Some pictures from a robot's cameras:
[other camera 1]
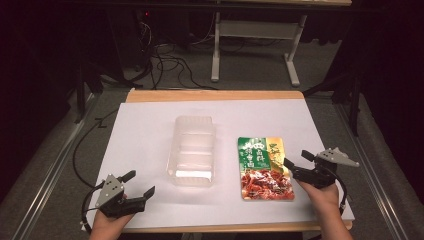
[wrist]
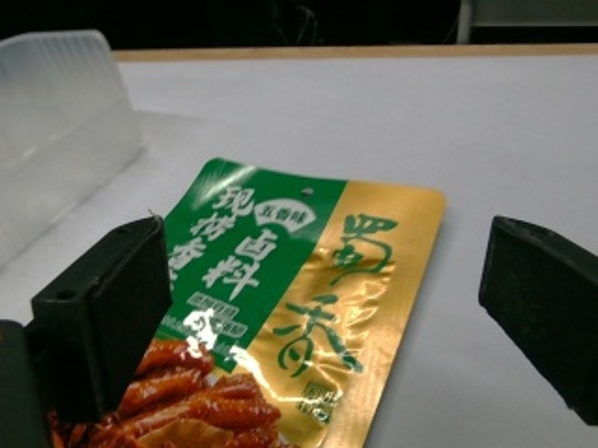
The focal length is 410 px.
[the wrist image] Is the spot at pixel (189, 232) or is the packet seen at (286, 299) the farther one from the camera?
The spot at pixel (189, 232).
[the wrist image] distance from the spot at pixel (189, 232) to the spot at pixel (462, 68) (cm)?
28.0 cm.
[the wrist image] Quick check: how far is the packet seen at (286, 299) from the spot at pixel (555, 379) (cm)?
13.2 cm.
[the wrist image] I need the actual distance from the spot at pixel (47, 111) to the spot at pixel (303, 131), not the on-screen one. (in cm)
24.5 cm.
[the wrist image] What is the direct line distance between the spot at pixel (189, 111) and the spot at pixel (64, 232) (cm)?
17.2 cm.
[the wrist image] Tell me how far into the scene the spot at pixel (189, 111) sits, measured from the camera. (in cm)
39.4 cm.
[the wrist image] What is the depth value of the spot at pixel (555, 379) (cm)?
7.7 cm.
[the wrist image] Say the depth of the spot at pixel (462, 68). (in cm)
36.1 cm.
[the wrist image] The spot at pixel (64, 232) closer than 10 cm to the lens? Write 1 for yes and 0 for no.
0
